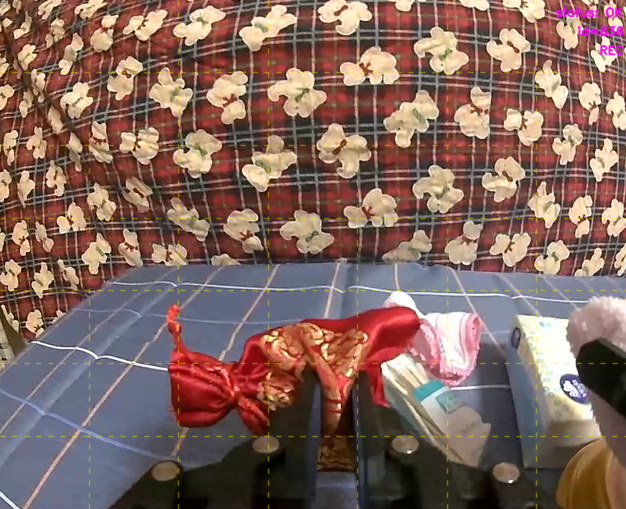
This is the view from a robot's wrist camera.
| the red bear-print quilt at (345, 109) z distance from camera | 40.5cm |
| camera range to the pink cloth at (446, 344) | 22.7cm |
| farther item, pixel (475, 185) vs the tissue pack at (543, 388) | Pixel (475, 185) |
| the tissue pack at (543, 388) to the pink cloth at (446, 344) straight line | 8.7cm |
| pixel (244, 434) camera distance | 19.4cm |
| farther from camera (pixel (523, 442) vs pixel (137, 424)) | Pixel (137, 424) |
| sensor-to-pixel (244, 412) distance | 11.9cm |
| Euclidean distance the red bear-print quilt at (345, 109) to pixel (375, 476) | 42.2cm |
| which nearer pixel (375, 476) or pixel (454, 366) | Pixel (375, 476) |
